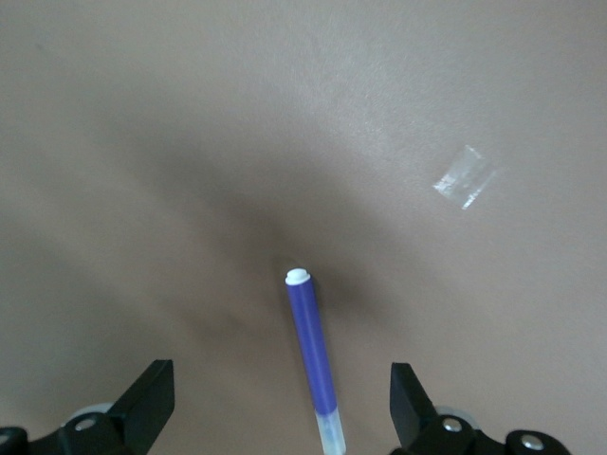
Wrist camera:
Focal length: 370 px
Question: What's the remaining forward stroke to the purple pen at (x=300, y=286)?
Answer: around 5.7 cm

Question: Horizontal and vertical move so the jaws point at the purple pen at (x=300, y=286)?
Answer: 0.6 cm right and 2.4 cm up

